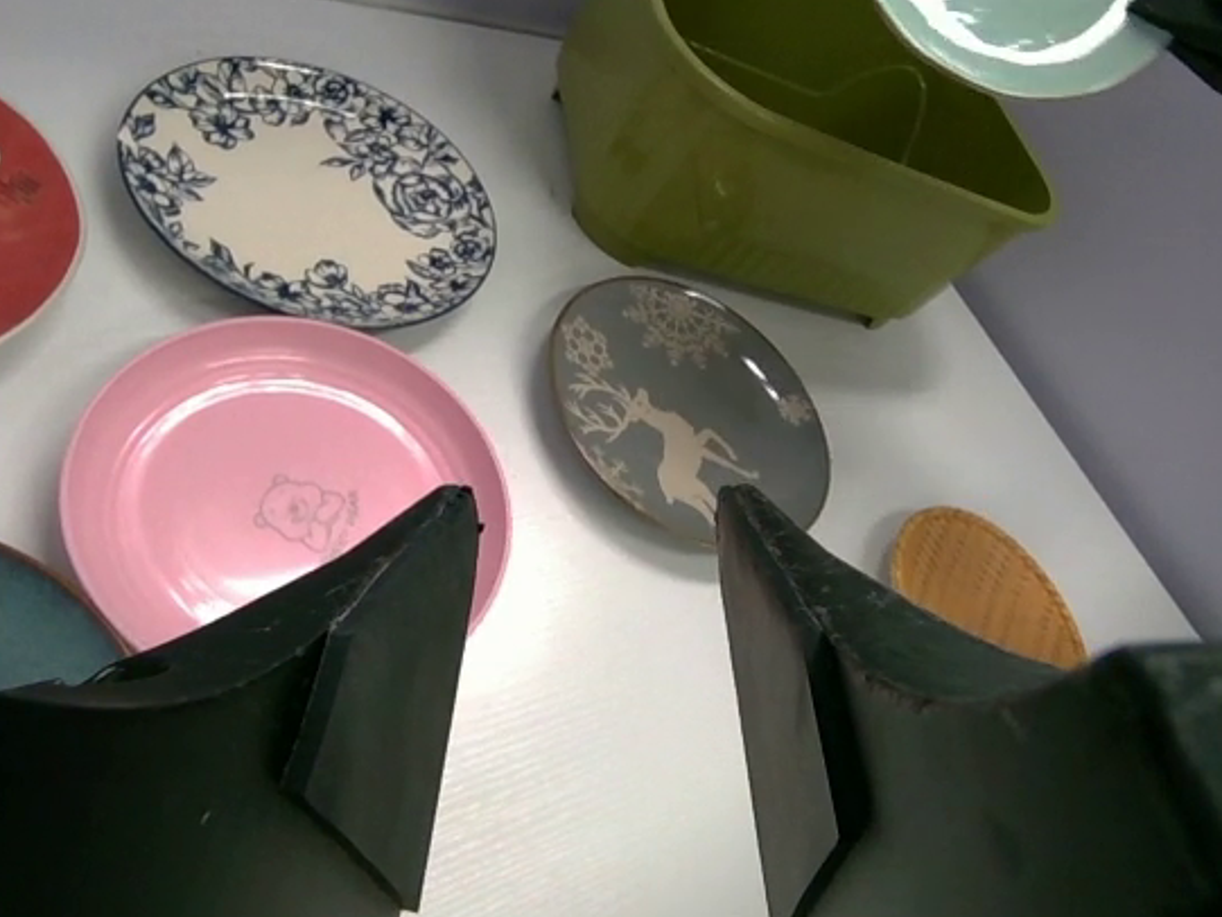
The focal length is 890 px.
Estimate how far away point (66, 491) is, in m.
0.350
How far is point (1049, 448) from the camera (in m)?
0.810
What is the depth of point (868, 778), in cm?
6.1
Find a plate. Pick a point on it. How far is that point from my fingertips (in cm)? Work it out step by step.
Where the fingertips would meet: at (592, 500), depth ~ 14.9 cm
Plate: at (292, 181), depth ~ 52.4 cm
Ahead = object depth - fingertip depth = 52.4 - 14.9 = 37.5 cm
Right of the fingertips ~ -19.4 cm
Down from the fingertips ~ -14.8 cm
Straight-line distance = sqrt(ahead**2 + right**2 + down**2) = sqrt(37.5**2 + (-19.4)**2 + (-14.8)**2) = 44.7 cm
